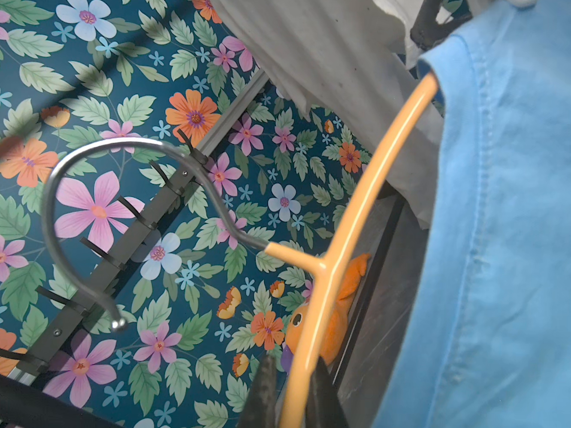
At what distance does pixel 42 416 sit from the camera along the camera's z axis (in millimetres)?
225

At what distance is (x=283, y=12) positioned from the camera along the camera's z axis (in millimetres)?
338

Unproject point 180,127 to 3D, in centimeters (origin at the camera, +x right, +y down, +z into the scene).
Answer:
(-21.0, -16.4, 58.4)

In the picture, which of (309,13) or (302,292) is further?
(302,292)

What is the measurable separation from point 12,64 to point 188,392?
1.894 ft

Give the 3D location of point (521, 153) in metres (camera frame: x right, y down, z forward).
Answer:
(0.076, -0.018, 0.089)

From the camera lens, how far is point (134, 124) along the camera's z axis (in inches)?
21.30

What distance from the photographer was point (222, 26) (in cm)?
66.7

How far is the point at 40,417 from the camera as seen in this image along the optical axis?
0.736 ft

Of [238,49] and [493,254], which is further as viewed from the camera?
[238,49]

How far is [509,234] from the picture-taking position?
8.5 cm

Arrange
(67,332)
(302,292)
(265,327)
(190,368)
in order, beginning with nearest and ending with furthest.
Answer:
1. (67,332)
2. (190,368)
3. (265,327)
4. (302,292)

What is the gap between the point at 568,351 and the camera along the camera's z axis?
8.0cm

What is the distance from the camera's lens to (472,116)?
8.9 cm

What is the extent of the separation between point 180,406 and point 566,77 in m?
0.619

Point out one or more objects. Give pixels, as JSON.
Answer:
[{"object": "orange hanger", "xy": [366, 194]}]

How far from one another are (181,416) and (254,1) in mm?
623

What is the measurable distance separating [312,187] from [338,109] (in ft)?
1.056
